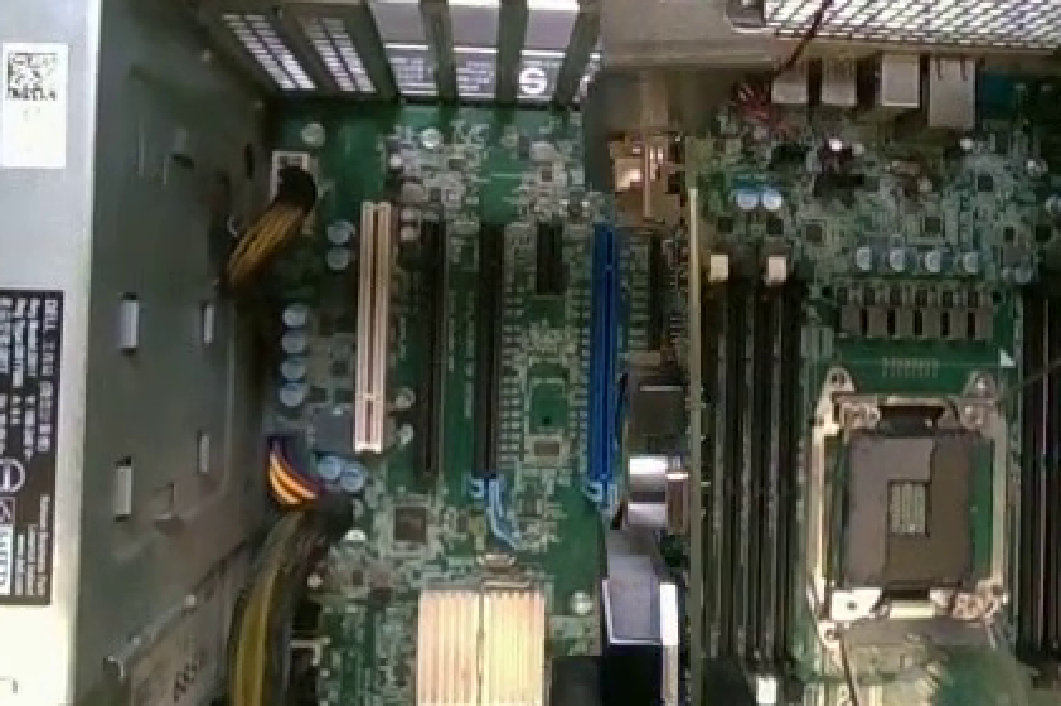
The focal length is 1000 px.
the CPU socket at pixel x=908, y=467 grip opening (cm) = 8
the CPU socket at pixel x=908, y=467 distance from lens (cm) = 37
